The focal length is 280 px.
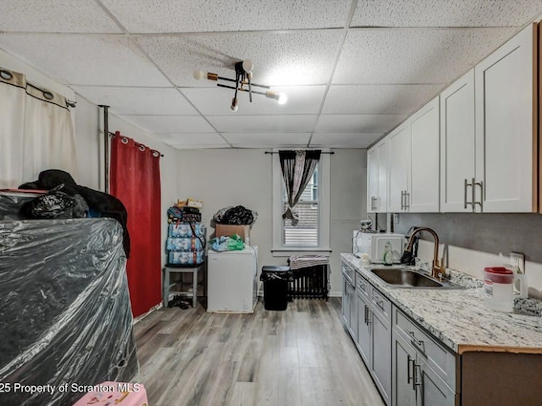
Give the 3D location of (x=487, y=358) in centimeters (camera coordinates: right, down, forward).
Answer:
(92, 67, 117)

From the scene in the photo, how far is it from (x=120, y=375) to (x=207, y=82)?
2.31 m

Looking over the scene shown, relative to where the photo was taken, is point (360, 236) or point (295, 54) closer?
point (295, 54)

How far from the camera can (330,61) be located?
193cm

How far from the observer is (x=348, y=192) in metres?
4.58

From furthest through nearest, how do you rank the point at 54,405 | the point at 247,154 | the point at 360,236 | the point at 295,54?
the point at 247,154 → the point at 360,236 → the point at 295,54 → the point at 54,405

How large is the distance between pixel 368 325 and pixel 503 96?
188cm

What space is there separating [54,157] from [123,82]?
794 millimetres

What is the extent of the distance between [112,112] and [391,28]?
282 centimetres

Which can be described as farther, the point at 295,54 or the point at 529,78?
the point at 295,54

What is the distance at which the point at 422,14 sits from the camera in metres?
1.46

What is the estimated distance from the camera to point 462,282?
212 cm

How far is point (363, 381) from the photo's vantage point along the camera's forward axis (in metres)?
2.32

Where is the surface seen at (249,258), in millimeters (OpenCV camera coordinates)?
(-289, 755, 3865)

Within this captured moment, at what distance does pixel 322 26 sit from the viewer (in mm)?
1570

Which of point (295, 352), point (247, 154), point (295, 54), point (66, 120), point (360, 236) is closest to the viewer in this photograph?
point (295, 54)

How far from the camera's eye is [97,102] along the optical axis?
282cm

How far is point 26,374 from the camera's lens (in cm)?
136

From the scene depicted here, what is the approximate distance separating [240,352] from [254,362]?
25 centimetres

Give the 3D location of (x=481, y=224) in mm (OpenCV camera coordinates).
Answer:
(1593, 166, 2078)

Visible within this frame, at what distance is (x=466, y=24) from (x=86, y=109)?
3100 mm

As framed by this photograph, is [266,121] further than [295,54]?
Yes

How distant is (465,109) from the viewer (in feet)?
5.60
